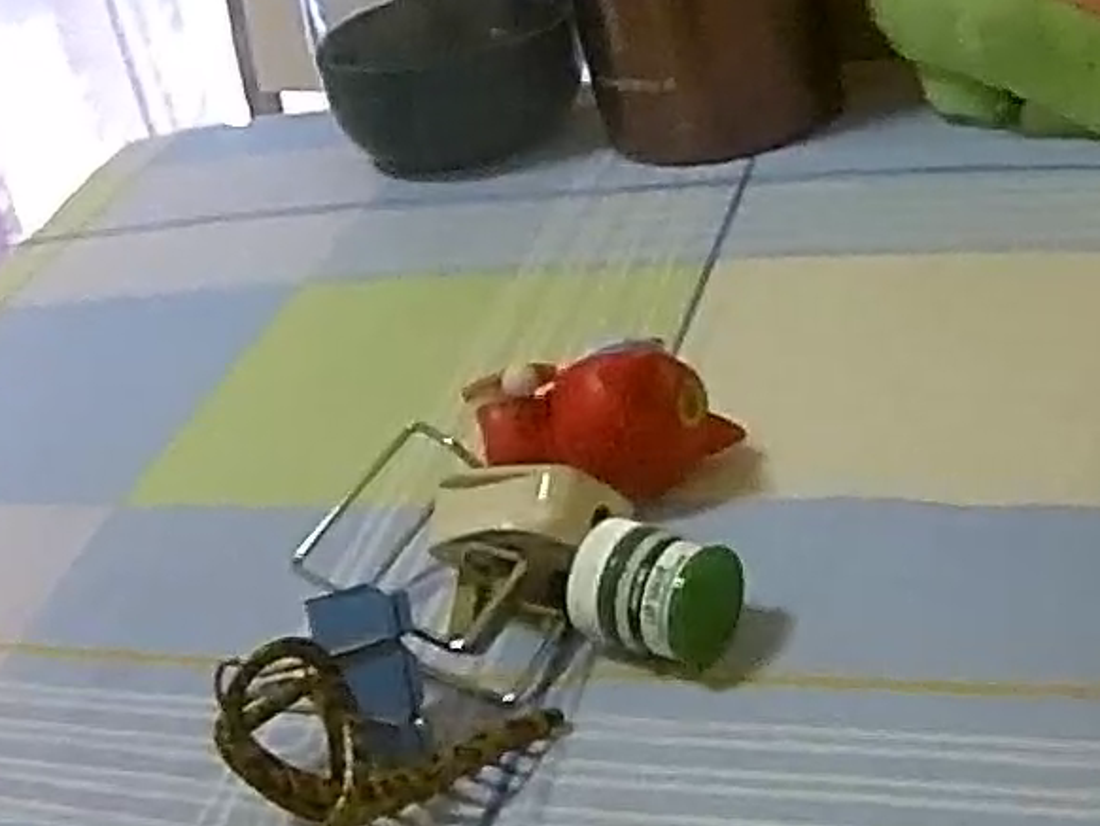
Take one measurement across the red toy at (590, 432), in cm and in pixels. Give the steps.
Actual size ≈ 6.5 cm
Endpoints: (484, 458), (706, 405)
Apparent size = √((706 − 484)² + (458 − 405)²) = 228 px
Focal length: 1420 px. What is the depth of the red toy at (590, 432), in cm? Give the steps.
Distance = focal length × actual size / apparent size = 1420 × 6.5 / 228 = 40.5 cm
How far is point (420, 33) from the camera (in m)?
0.59
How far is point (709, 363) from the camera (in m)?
0.46
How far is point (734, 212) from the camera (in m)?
0.55
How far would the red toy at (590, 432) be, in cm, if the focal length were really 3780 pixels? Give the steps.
Distance = focal length × actual size / apparent size = 3780 × 6.5 / 228 = 107.8 cm
